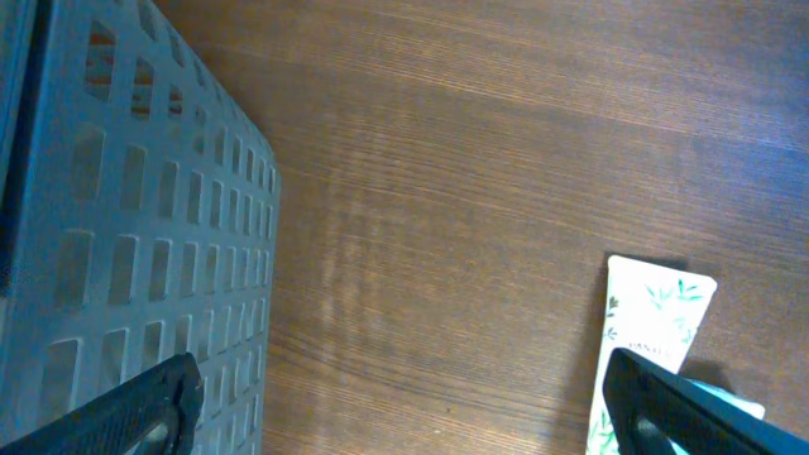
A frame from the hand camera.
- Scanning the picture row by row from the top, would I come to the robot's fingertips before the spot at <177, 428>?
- Yes.
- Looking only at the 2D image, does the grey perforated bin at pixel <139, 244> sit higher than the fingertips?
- Yes.
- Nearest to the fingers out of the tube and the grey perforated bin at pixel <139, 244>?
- The grey perforated bin.
